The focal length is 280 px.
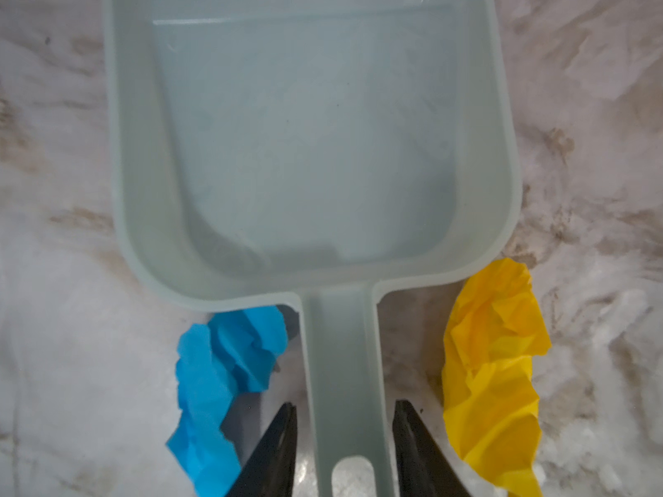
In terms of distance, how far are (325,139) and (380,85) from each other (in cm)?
2.9

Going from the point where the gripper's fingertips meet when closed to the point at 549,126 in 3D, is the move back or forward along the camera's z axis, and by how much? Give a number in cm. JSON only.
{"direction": "forward", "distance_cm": 1.9}

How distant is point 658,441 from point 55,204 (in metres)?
0.25

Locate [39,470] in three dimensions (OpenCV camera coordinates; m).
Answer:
(-0.105, 0.075, 0.102)

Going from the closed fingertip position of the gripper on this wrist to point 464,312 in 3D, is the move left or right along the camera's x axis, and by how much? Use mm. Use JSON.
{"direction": "right", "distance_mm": 41}

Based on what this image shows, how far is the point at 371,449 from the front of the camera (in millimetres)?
77

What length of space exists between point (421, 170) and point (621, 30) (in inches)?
3.97

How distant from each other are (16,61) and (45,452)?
131 millimetres

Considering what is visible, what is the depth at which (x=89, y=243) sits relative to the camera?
0.345 feet

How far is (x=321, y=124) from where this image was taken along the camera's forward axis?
0.354 ft

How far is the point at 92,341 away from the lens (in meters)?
0.10

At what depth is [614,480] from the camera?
0.10m

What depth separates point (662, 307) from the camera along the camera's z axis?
0.11 meters

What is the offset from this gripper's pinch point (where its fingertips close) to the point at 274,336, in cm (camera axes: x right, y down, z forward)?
(-2.3, -2.6, 0.7)

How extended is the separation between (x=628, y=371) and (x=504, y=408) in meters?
0.06

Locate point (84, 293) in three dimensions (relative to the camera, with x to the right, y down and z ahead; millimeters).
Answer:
(-89, 15, 104)

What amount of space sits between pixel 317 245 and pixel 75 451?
0.11 meters

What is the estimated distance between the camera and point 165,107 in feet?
0.35

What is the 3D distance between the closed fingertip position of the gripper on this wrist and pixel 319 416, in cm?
1.8

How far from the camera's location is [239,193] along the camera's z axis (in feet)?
0.34

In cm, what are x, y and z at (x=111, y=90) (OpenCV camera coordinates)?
(-7.6, -5.1, 10.4)

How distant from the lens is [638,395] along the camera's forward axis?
0.11 metres
